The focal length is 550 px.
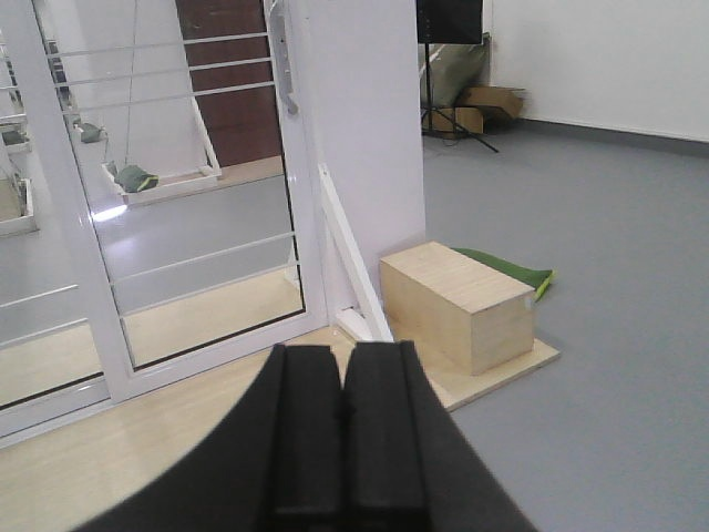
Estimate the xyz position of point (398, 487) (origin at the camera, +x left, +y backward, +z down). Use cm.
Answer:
(-0.9, -7.8, 3.5)

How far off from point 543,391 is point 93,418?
4.161ft

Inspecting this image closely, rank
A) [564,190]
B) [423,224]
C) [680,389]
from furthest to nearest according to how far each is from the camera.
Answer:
1. [564,190]
2. [423,224]
3. [680,389]

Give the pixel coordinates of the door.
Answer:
(201, 210)

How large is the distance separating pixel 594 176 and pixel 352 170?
199.9cm

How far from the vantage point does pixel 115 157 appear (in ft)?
4.84

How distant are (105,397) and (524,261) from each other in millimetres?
1648

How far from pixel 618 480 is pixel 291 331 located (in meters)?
1.03

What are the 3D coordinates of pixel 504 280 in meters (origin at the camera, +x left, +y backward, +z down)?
(-0.505, -1.651, 0.118)

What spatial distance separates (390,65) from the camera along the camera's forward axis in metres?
1.78

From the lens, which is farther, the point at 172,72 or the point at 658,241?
the point at 658,241

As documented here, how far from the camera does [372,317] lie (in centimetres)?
164.9

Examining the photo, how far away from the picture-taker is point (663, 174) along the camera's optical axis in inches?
121.24

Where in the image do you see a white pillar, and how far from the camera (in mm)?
[367, 145], 1807 mm

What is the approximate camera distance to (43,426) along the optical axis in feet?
5.08

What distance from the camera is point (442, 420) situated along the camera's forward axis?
94mm

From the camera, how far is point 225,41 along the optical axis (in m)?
1.52

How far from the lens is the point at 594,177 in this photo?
10.371ft
